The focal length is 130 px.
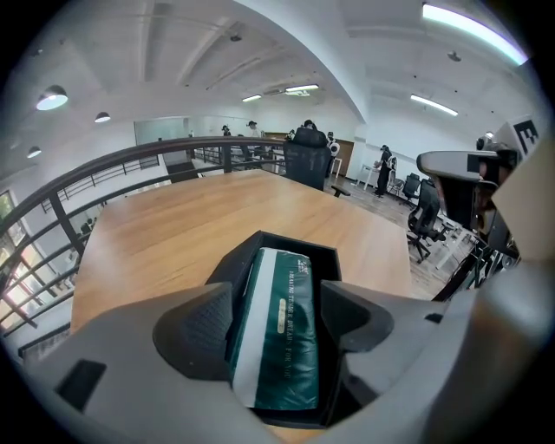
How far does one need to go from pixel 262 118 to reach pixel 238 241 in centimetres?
694.3

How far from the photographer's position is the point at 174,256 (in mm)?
244

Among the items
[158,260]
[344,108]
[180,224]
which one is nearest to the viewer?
[158,260]

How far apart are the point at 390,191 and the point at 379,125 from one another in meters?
2.201

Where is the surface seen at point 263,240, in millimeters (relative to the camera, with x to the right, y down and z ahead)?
(-20, 31, 202)

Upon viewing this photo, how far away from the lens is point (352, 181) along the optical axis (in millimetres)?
4356

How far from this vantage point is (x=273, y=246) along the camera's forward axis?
208 millimetres

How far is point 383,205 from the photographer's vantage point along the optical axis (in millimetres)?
2809

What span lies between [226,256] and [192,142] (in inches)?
35.33

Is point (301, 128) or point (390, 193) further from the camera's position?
point (390, 193)

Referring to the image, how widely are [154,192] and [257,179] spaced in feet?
1.812

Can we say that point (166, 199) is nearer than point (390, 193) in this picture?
Yes

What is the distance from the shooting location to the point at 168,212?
0.372 m

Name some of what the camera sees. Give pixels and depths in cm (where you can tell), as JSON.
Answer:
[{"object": "packet", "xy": [282, 347]}, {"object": "container", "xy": [286, 241], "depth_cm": 20.2}]

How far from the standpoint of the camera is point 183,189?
1.767 feet

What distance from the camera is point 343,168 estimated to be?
4.540 meters

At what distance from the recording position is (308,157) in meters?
1.198

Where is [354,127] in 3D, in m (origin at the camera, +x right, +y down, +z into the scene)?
(2.764, -3.282, 3.646)
